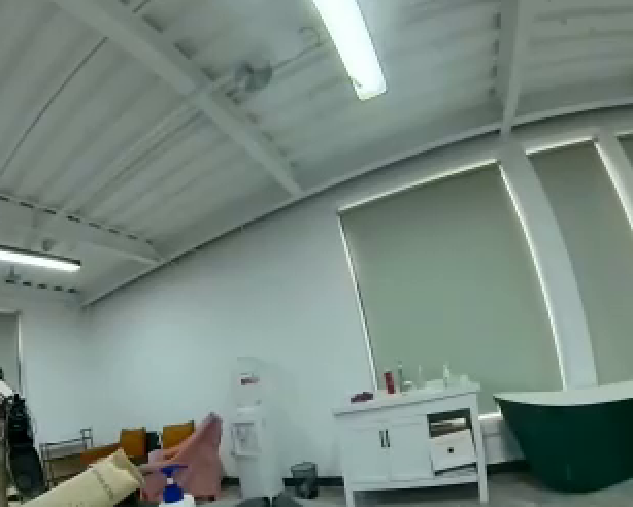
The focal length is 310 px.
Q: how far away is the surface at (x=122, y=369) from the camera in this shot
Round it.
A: It's roughly 3.3 metres from the lens.
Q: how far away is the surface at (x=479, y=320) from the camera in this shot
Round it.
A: It's roughly 2.3 metres from the lens.
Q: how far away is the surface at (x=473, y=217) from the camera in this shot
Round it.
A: It's roughly 2.6 metres from the lens.
